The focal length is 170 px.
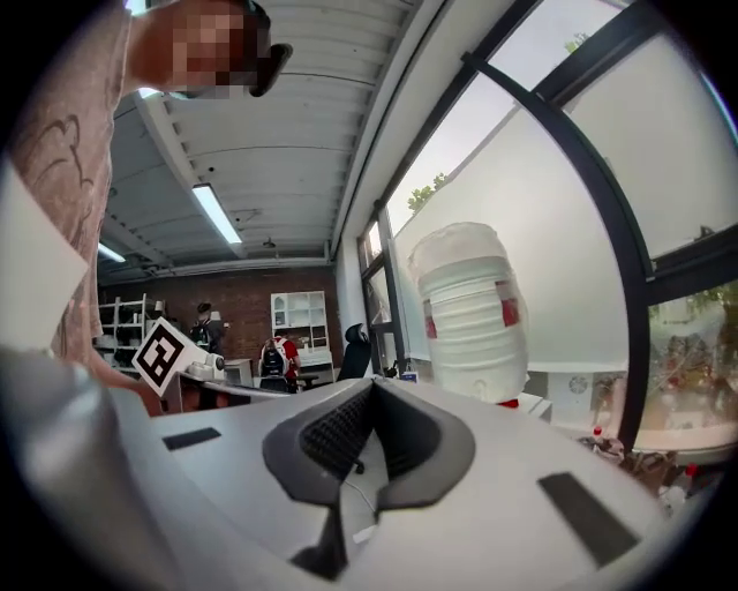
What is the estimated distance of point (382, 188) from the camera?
70.26 inches

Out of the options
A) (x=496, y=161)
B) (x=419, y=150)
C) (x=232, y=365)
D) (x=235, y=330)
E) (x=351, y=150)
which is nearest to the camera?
(x=496, y=161)

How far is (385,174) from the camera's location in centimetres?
159.0

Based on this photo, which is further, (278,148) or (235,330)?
(235,330)

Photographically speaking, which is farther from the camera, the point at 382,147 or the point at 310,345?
the point at 310,345

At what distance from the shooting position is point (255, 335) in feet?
9.362

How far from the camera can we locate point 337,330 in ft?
10.833

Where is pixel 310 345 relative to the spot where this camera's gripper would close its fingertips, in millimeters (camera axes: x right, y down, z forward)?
(-1166, 897, 2906)

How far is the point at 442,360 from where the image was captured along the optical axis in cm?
38.1

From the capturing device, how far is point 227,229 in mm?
1766

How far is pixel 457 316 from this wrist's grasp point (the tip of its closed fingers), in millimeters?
305

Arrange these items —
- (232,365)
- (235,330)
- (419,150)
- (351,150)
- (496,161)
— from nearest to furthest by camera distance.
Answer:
(496,161), (419,150), (351,150), (232,365), (235,330)

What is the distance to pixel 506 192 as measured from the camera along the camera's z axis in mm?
658

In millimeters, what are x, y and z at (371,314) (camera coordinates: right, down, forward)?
(-44, 304, 2530)

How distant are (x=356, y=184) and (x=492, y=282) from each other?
194.2 centimetres

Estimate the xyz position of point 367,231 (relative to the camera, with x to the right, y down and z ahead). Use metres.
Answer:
(-0.115, -0.939, 2.534)

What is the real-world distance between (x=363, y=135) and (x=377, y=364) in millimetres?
2674

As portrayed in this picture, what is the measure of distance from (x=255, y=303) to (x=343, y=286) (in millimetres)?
1782

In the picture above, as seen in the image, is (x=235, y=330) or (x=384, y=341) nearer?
(x=384, y=341)

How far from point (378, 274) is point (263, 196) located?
1.833 m

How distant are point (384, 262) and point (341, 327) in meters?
1.825

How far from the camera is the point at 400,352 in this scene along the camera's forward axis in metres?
1.665

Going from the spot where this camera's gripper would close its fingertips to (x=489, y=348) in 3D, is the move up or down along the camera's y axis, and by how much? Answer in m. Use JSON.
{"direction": "down", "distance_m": 0.057}

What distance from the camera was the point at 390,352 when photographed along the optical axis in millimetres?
2121

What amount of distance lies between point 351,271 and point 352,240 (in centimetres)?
54.3

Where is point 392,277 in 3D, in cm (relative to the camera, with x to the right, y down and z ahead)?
(18.4, -16.8, 178.8)

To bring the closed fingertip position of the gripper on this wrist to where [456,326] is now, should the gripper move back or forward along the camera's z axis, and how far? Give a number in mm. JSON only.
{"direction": "forward", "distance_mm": 244}
